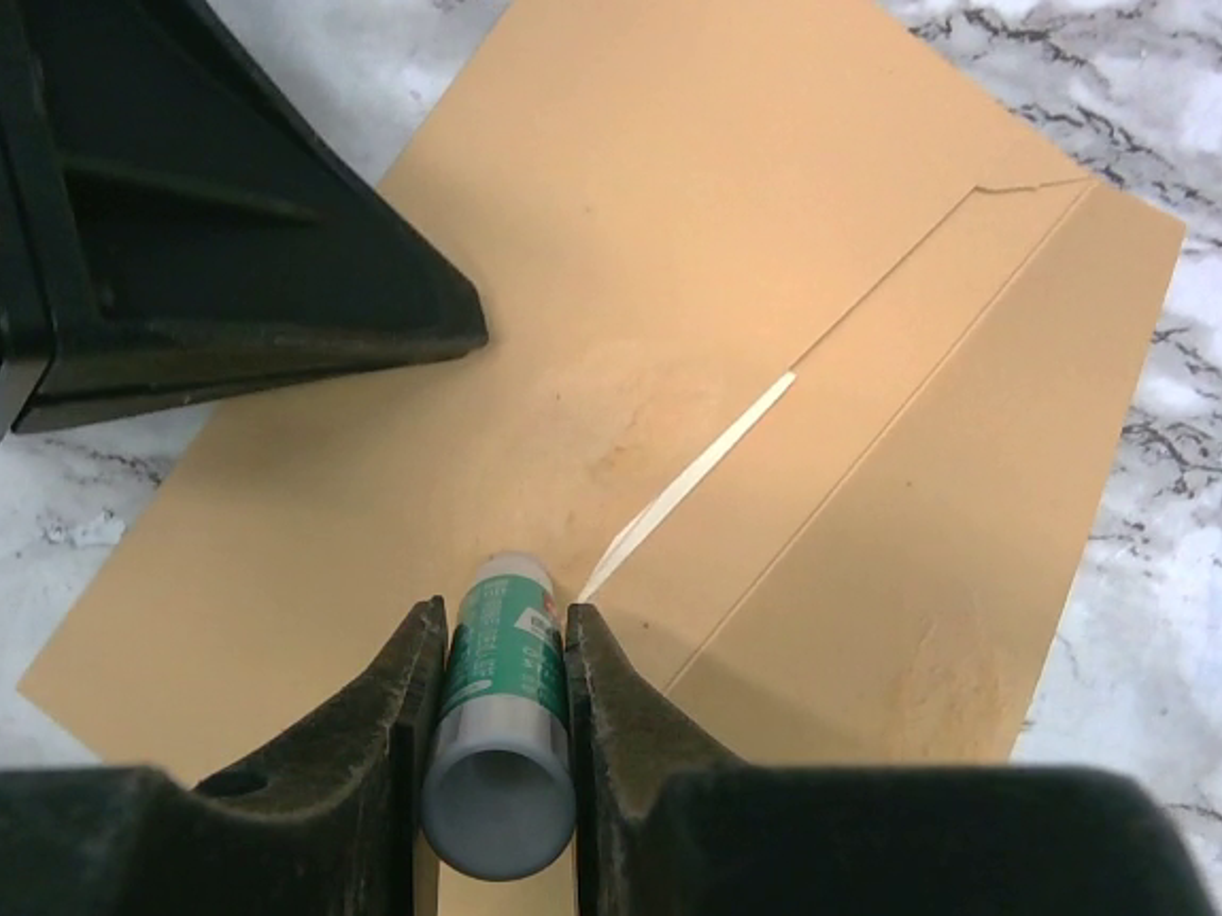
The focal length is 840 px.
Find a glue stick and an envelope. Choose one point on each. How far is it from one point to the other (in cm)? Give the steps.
Glue stick: at (498, 806), depth ≈ 10.3 cm
Envelope: at (702, 202), depth ≈ 16.3 cm
Offset in the image plane ≈ 10.4 cm
Depth offset = 16.3 - 10.3 = 6.0 cm
Total distance = sqrt(offset in the image plane^2 + depth offset^2) = sqrt(10.4^2 + 6.0^2) = 12.0 cm
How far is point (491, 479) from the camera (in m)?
0.171
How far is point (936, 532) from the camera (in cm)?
16.5
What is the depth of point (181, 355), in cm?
11.3
